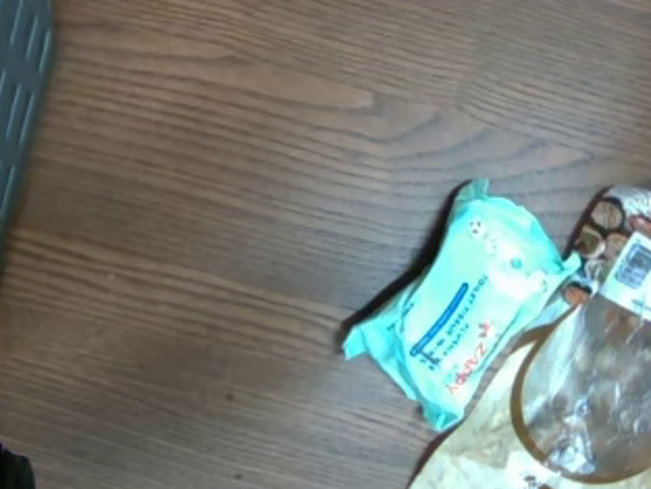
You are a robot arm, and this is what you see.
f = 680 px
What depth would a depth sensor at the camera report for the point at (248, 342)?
38 cm.
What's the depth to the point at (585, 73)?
39 cm.
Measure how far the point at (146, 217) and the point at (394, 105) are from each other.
15 cm.
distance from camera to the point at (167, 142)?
38 cm.
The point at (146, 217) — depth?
38 cm.
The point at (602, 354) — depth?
37 cm.
